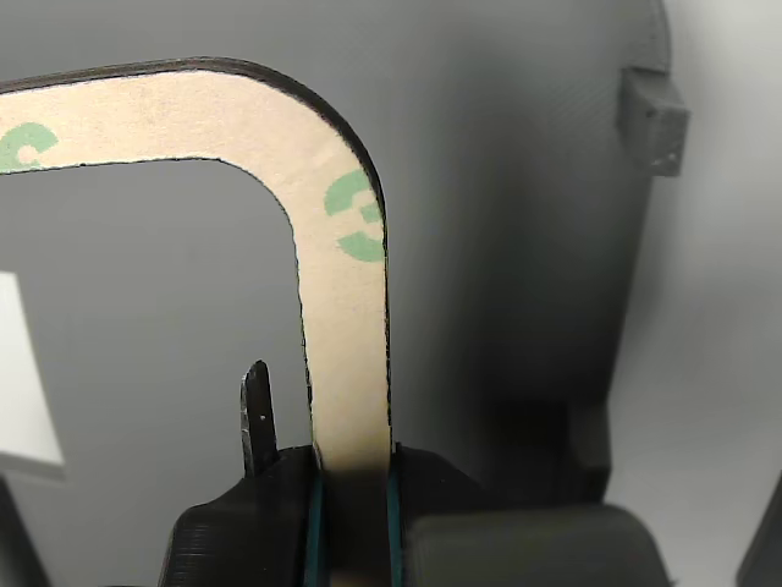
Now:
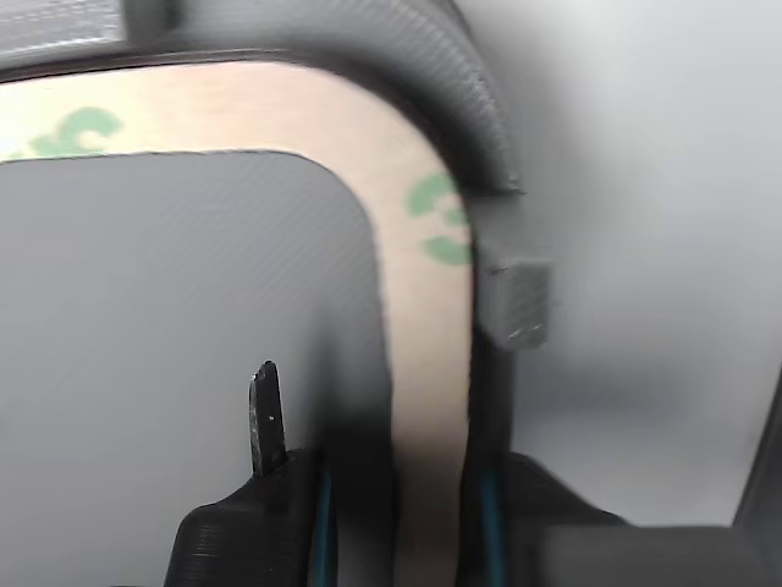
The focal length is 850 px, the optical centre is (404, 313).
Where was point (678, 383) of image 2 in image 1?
[770, 280]
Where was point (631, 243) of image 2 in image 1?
[737, 151]
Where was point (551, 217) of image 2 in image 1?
hidden
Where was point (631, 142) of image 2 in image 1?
[739, 67]
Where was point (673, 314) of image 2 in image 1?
[768, 217]
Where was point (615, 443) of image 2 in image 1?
[714, 330]
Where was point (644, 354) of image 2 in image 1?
[743, 249]
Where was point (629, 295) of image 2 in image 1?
[734, 195]
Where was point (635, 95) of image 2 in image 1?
[744, 30]
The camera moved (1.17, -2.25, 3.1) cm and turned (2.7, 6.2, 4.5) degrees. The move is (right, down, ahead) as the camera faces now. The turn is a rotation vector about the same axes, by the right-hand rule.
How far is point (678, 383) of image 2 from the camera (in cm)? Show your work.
Same point in image 1: (770, 280)
Lens distortion: too large to triangulate
Estimated depth: about 19.0 cm
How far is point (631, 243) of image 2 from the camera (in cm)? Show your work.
Same point in image 1: (737, 151)
Lens distortion: too large to triangulate
Estimated depth: about 17.1 cm
